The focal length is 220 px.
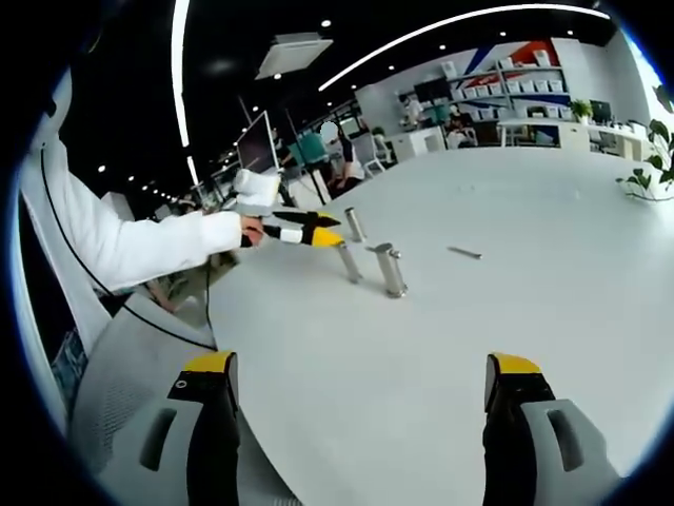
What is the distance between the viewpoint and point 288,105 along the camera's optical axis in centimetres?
166.6

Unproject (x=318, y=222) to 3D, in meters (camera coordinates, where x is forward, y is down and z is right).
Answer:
(0.400, -0.065, -0.058)

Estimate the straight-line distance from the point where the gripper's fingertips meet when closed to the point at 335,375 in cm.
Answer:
9.0

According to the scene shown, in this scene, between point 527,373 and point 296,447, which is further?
point 296,447

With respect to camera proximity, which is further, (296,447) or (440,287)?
(440,287)

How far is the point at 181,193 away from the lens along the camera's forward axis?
3749 mm

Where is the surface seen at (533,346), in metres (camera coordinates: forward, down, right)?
(0.134, 0.075, 0.158)

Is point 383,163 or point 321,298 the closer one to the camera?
point 321,298

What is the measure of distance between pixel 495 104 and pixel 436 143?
2.108 metres

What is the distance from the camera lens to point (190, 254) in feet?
0.937

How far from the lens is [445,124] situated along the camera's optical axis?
336.7 cm

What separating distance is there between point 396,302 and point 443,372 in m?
0.108

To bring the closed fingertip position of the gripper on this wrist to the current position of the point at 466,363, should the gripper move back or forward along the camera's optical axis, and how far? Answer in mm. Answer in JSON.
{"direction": "forward", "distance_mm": 32}

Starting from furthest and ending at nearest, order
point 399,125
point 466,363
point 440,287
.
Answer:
point 399,125 → point 440,287 → point 466,363

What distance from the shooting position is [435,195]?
49.5 centimetres

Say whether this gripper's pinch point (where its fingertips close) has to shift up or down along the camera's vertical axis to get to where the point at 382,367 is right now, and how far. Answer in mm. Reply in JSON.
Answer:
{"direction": "down", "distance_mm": 38}

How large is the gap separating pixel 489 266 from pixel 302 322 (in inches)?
9.87

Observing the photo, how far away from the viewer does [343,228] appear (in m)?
0.516

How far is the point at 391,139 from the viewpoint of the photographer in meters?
3.283

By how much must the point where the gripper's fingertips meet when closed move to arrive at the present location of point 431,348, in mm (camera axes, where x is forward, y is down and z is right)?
(59, 20, 70)

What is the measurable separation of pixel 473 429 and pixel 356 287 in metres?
0.233

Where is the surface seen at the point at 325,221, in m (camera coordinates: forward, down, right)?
(0.407, -0.068, -0.046)

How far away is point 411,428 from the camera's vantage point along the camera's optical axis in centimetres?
12.8

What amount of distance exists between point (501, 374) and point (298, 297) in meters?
0.306

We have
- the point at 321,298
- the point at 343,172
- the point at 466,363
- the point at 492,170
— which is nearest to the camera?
the point at 466,363

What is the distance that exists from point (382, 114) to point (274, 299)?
18.328 feet

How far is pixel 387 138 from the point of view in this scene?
3336 millimetres
